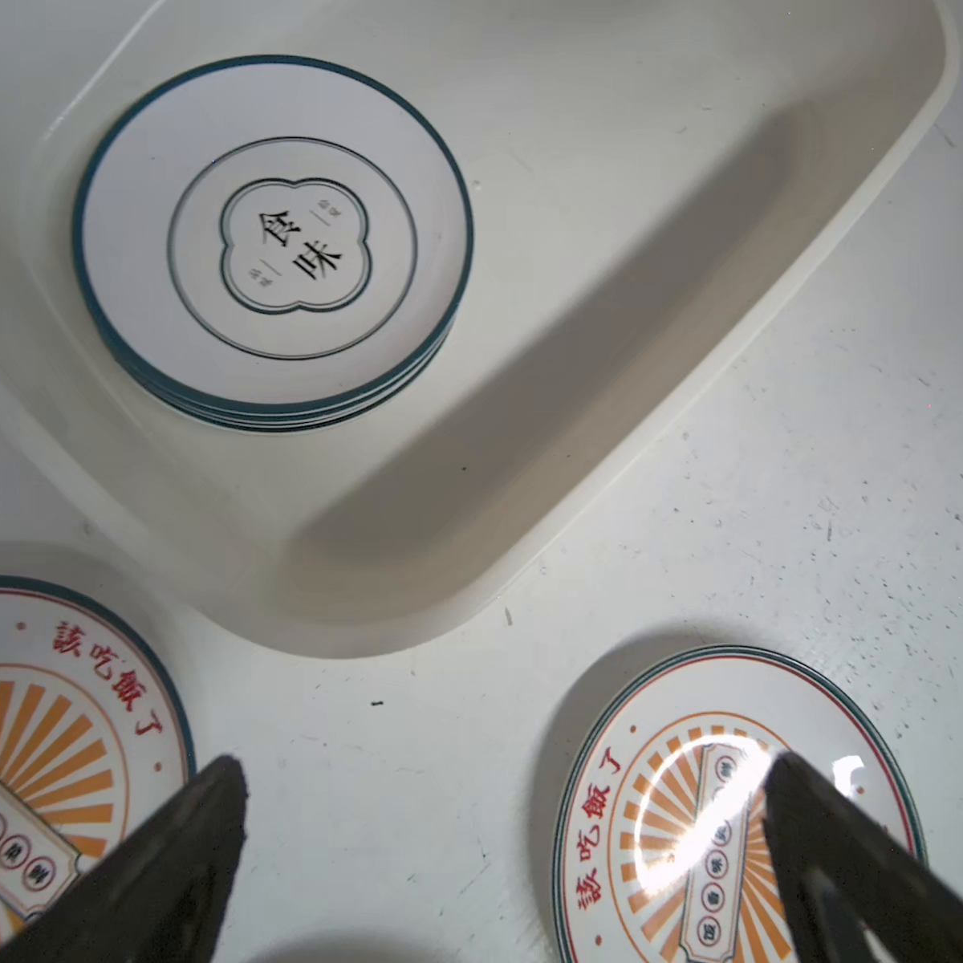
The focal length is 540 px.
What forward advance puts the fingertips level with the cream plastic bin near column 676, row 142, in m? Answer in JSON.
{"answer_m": 0.337}
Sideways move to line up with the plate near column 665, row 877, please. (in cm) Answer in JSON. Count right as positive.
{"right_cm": 7.5}
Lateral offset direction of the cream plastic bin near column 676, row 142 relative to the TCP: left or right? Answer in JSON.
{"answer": "right"}
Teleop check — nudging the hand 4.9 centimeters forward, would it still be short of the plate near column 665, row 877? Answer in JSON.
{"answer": true}
